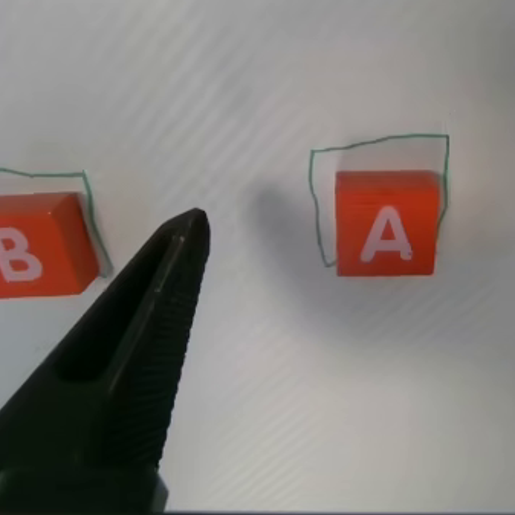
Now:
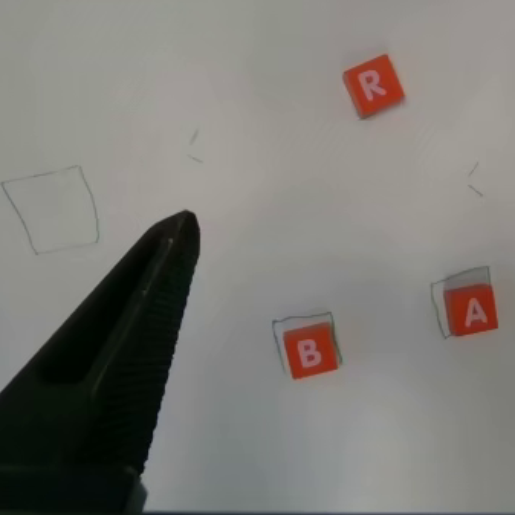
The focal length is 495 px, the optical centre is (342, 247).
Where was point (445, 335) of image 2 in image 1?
[327, 261]
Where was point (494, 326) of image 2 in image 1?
[424, 267]
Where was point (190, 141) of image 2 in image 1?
out of view
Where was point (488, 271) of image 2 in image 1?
[443, 144]
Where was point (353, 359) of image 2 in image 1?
hidden
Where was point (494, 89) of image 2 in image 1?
out of view
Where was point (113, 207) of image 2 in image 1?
out of view
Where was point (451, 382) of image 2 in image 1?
[326, 343]
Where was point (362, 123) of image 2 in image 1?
out of view
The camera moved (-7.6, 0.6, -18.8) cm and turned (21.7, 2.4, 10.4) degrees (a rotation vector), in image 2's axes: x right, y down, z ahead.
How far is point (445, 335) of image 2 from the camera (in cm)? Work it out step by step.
In image 1: (327, 261)
Lens distortion: small
Corrected for the turn = (327, 261) rotated by (-21.7, -2.4, -10.4) degrees = (325, 464)
Parallax in y = 464 - 335 = 129 px
Pixels from centre = 464 - 247 = 217 px
Depth = (focal length * move down - pixels from centre * move ahead) / parallax = (495 * 0.6 - 217 * (-18.8)) / 129 = (297 - (-4079.6)) / 129 = 4376.6 / 129 = 33.9 cm
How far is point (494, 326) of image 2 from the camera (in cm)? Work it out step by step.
In image 1: (424, 267)
Lens distortion: small
Corrected for the turn = (424, 267) rotated by (-21.7, -2.4, -10.4) degrees = (429, 450)
Parallax in y = 450 - 326 = 124 px
Pixels from centre = 450 - 247 = 203 px
Depth = (focal length * move down - pixels from centre * move ahead) / parallax = (495 * 0.6 - 203 * (-18.8)) / 124 = (297 - (-3816.4)) / 124 = 4113.4 / 124 = 33.2 cm
